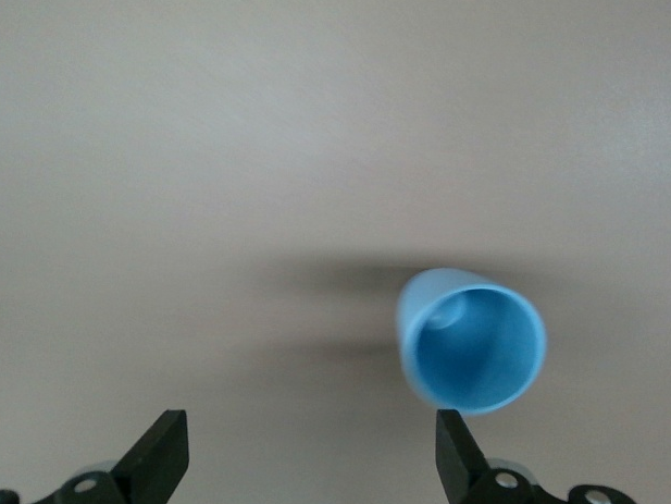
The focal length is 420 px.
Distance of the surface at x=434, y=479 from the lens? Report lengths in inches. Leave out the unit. 14.0
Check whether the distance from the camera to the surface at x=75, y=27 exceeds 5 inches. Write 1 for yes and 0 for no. 1
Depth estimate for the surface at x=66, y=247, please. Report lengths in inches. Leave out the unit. 12.4
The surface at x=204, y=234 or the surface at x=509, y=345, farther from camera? surface at x=204, y=234
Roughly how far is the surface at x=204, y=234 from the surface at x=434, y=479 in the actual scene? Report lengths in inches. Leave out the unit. 11.0
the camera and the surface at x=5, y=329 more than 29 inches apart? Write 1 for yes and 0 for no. 0
